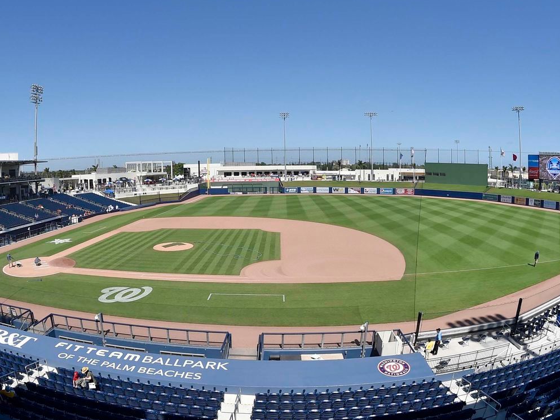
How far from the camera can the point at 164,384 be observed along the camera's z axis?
1037cm

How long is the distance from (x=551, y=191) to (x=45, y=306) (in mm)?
71995

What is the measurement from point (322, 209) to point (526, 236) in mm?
25547

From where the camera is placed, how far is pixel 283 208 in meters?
57.9

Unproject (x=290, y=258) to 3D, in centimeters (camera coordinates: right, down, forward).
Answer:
(78, 395, 3055)

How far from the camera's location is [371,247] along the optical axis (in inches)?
1330

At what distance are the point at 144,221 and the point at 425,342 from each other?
39568 mm

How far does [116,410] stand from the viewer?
8431mm

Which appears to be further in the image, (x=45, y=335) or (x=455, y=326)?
(x=455, y=326)

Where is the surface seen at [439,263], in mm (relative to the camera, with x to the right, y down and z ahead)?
(11858, 4010, 28754)

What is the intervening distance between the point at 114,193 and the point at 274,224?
130ft

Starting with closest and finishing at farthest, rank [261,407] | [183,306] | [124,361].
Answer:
[261,407], [124,361], [183,306]

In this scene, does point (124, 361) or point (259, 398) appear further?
point (124, 361)

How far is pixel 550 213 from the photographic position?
49857 millimetres

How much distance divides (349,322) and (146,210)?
156 ft

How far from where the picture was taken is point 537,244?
33694 millimetres

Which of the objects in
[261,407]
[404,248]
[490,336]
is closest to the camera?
[261,407]

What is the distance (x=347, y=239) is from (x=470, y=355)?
72.6ft

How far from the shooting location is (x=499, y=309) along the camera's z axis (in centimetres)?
1985

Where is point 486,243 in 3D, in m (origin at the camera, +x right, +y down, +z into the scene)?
(17.98, 2.97, 33.94)

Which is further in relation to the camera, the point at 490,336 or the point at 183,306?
the point at 183,306

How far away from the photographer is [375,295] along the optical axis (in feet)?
73.8

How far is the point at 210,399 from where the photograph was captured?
942cm
